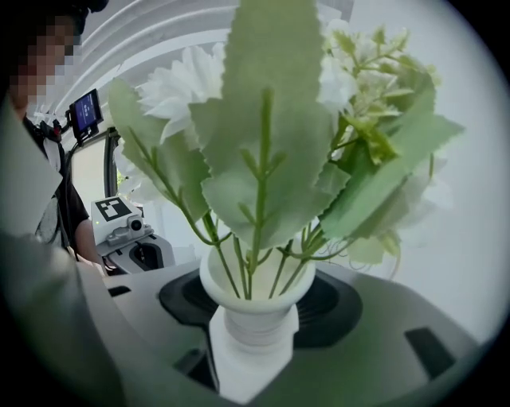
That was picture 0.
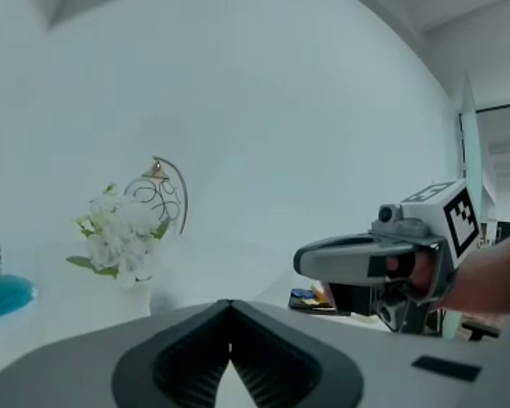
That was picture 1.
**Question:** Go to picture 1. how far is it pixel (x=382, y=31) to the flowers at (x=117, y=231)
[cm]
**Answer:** 183 centimeters

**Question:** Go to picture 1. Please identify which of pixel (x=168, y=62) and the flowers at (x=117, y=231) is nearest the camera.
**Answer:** The flowers at (x=117, y=231)

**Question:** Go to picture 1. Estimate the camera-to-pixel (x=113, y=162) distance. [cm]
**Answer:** 48 centimeters

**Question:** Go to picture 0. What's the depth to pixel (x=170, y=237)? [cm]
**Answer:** 66 centimeters

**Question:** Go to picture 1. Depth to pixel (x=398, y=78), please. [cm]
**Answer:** 112 centimeters

